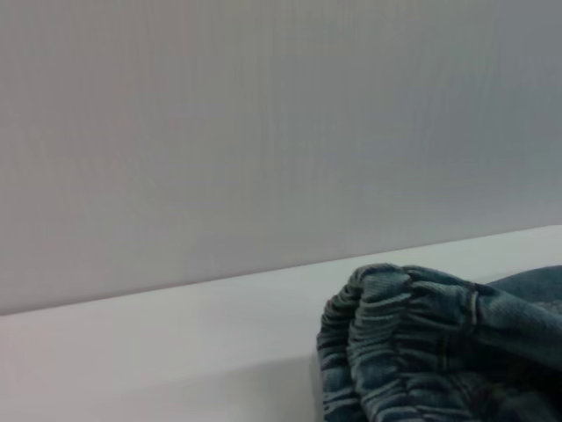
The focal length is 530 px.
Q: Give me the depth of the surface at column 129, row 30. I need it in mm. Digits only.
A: 260
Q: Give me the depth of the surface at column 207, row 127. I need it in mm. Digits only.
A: 299
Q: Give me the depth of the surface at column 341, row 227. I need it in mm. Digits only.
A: 360
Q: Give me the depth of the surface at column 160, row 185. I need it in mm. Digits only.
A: 312
